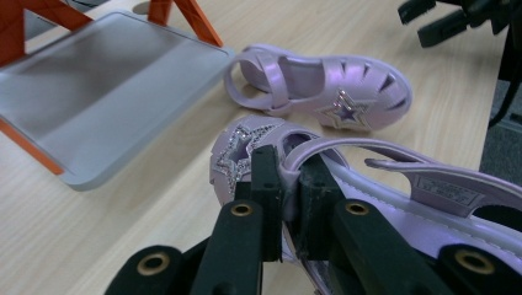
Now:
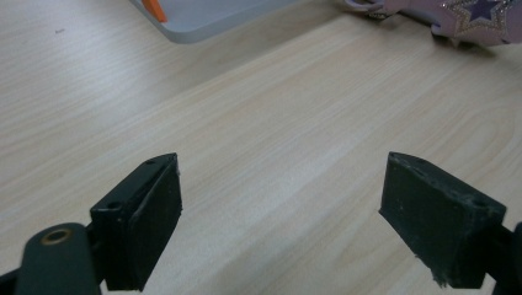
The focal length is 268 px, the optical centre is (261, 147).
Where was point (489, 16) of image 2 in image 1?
[353, 118]
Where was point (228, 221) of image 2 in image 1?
out of view
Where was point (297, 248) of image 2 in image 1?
out of view
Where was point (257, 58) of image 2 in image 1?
[168, 191]
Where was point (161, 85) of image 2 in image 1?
[73, 258]
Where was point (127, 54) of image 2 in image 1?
[26, 224]
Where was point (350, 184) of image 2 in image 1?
out of view
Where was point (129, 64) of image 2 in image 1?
[31, 238]
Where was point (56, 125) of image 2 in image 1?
out of view
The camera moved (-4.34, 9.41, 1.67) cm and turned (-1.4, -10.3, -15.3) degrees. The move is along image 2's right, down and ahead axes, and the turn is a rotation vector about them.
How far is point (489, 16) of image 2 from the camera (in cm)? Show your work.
In image 1: (353, 118)
Lens distortion: small
With the camera's turn undone = (353, 118) rotated by (1.4, 10.3, 15.3) degrees = (417, 143)
Disparity in y = 143 - 16 = 127 px
Pixels from centre = 143 - 147 = -4 px
Depth = (focal length * move down - pixels from centre * move ahead) / disparity = (268 * 9.41 - (-4) * 1.67) / 127 = (2521.88 - (-6.68)) / 127 = 2528.56 / 127 = 19.9 cm
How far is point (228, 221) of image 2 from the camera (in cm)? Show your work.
In image 1: out of view, so can't triangulate
Depth by eye ~ 14.6 cm
